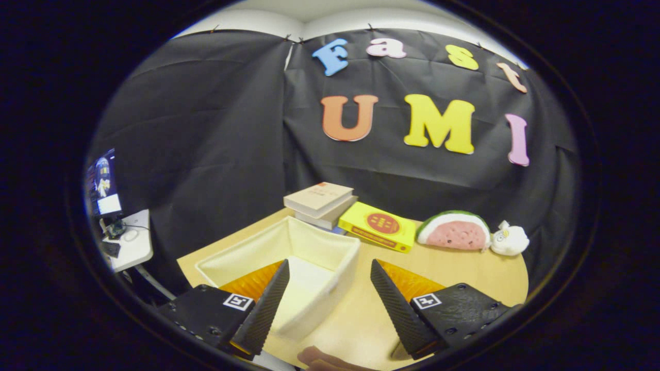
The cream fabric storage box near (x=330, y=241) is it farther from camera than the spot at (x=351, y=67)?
No.

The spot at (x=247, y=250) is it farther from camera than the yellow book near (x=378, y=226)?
No.

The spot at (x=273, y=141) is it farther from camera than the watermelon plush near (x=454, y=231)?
Yes.

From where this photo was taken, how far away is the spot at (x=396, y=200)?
It's 83.0 cm away.

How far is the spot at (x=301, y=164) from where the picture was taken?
Depth: 105.4 cm.

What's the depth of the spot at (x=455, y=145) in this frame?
Roughly 62.3 cm.

